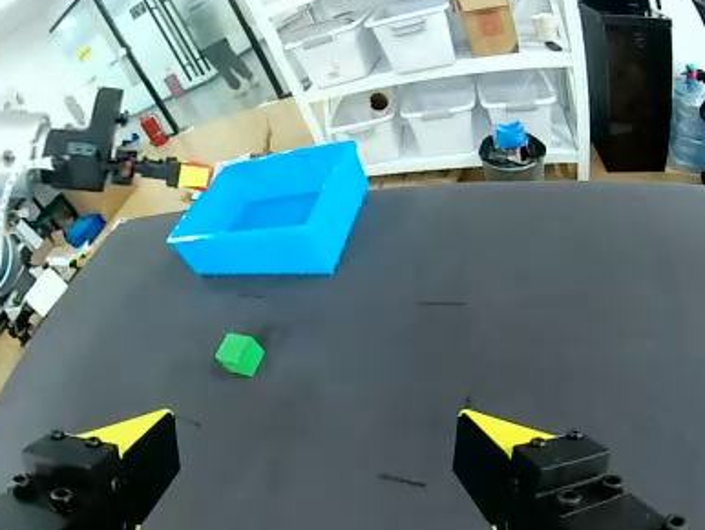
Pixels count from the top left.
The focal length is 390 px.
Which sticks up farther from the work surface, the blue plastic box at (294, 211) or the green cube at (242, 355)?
the blue plastic box

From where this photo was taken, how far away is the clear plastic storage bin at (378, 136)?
152.4 centimetres

